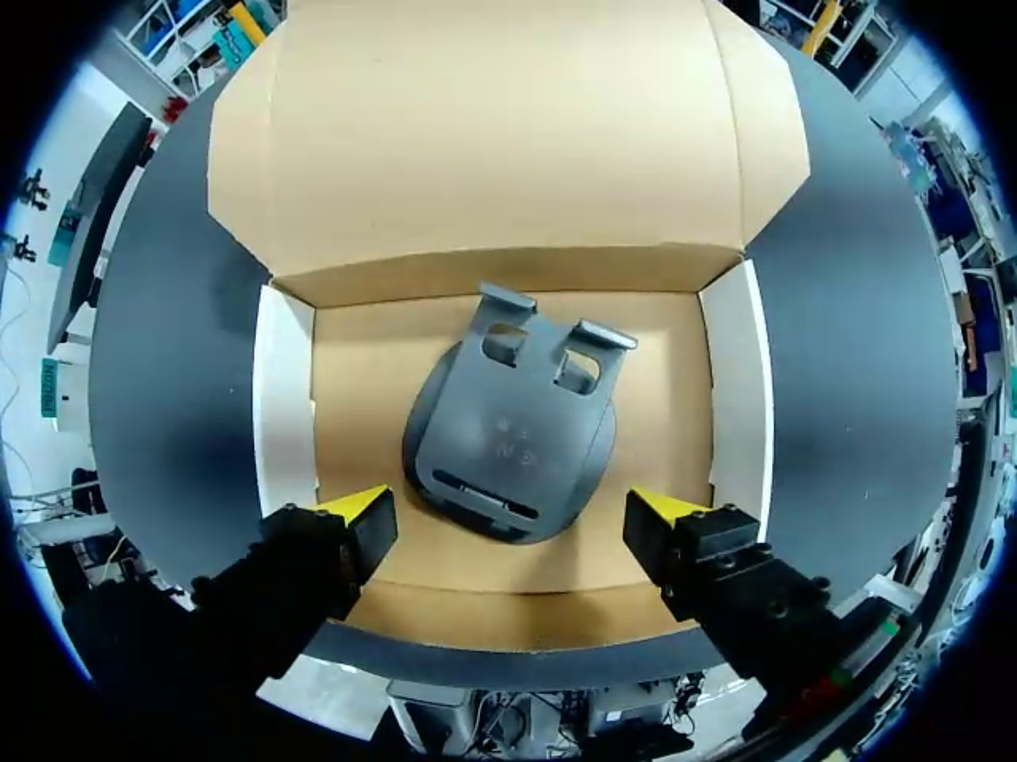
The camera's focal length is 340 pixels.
- Work out how far the small grey metal phone stand at (510, 427) is from the camera's viewpoint. Roughly is fine. Tell me briefly.
- The camera is 0.12 meters from the small grey metal phone stand at (510, 427).
- Looking at the picture, what's the actual width of the small grey metal phone stand at (510, 427)? Roughly is fine. Tell me briefly.
- That'd be about 0.08 meters.
